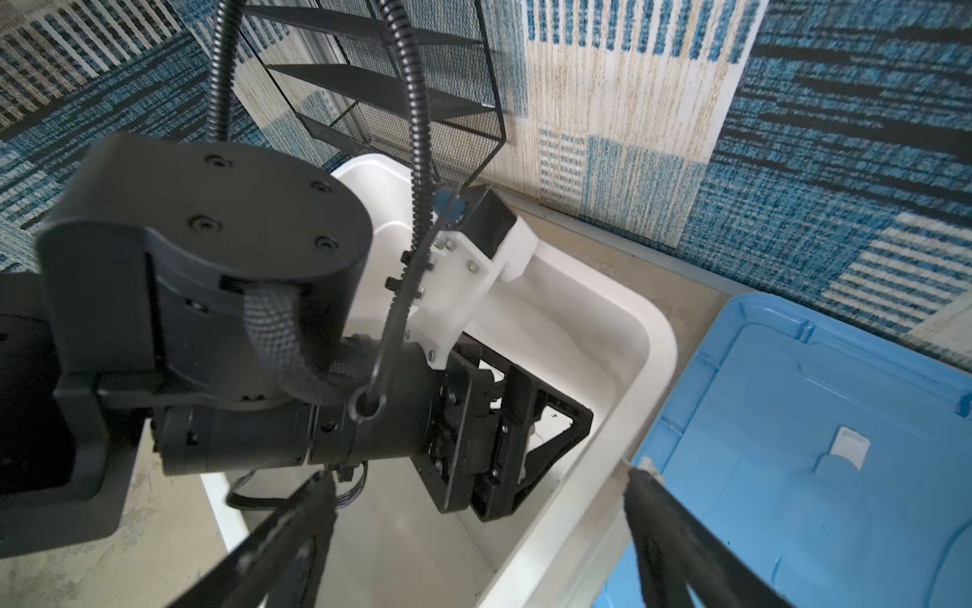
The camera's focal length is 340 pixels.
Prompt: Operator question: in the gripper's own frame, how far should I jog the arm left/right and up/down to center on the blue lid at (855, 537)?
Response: Go 274 millimeters to the right and 168 millimeters down.

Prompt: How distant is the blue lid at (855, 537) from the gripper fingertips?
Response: 332 millimeters from the fingertips.

